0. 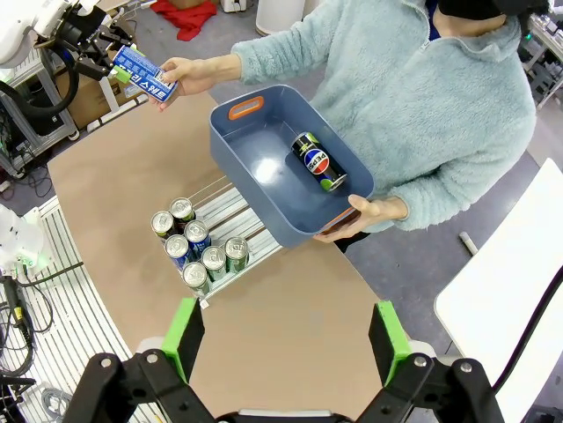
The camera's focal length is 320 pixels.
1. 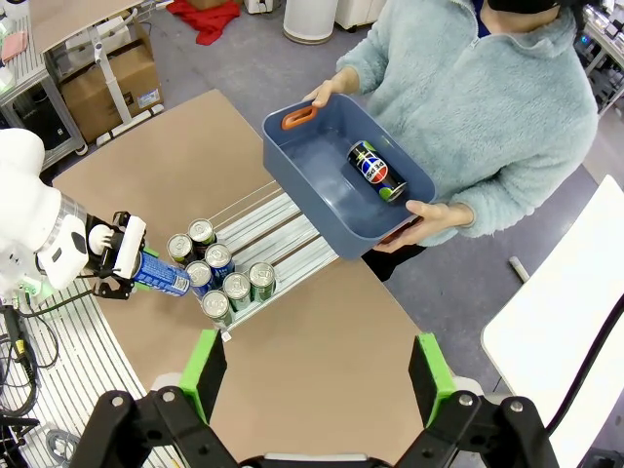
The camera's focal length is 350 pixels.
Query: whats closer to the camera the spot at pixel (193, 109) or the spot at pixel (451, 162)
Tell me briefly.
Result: The spot at pixel (451, 162), I think.
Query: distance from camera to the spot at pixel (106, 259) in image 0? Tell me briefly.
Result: About 74.9 cm.
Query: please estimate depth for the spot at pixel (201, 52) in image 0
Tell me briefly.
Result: 227.4 cm.
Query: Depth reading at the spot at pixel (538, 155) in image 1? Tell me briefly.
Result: About 53.1 cm from the camera.
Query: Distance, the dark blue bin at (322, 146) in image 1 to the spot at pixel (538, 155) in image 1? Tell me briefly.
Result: Around 43.6 cm.
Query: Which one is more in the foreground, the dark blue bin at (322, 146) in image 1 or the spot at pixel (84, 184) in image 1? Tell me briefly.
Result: That's the dark blue bin at (322, 146) in image 1.
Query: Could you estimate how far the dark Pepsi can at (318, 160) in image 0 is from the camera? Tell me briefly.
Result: Somewhere near 59.0 cm.
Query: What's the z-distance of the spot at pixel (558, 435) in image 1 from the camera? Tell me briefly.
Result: Looks like 72.2 cm.
